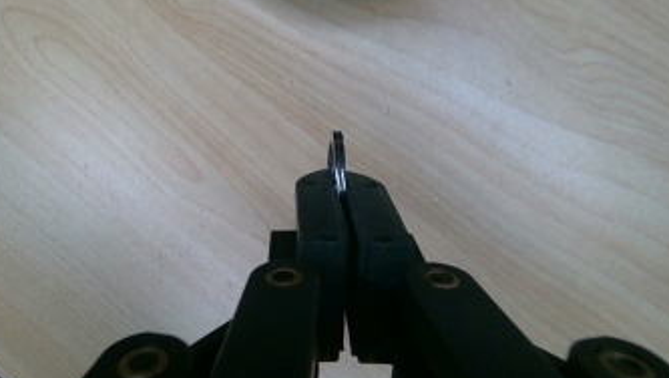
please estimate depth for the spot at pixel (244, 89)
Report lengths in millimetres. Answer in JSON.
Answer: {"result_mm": 201}
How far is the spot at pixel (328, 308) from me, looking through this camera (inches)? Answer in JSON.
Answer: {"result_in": 3.2}
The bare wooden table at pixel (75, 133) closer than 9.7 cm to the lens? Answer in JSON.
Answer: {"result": false}
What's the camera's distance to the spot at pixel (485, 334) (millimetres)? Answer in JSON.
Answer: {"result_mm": 62}
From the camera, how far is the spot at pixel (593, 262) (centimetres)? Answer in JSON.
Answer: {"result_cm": 20.6}
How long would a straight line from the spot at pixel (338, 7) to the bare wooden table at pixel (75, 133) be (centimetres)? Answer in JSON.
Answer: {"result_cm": 13.7}
